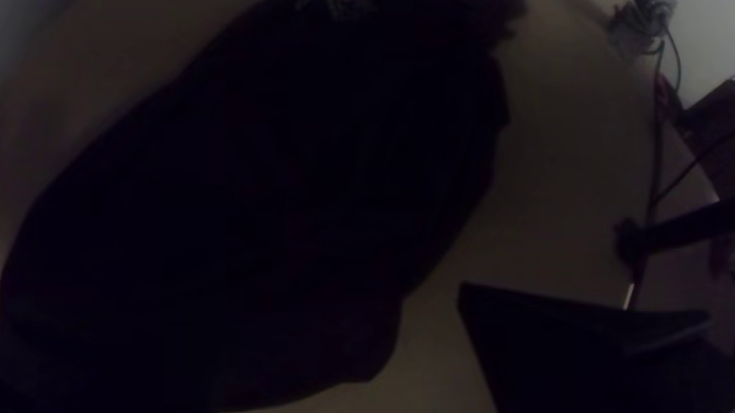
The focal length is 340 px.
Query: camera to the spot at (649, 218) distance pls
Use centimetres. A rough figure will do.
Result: 28 cm
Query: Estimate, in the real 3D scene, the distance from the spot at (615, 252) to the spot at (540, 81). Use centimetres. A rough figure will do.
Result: 19 cm
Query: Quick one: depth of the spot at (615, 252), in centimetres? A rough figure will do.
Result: 26 cm
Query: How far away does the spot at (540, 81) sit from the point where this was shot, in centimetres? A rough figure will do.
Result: 31 cm
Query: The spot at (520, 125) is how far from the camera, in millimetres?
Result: 285 mm
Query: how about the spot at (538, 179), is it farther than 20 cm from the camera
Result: yes
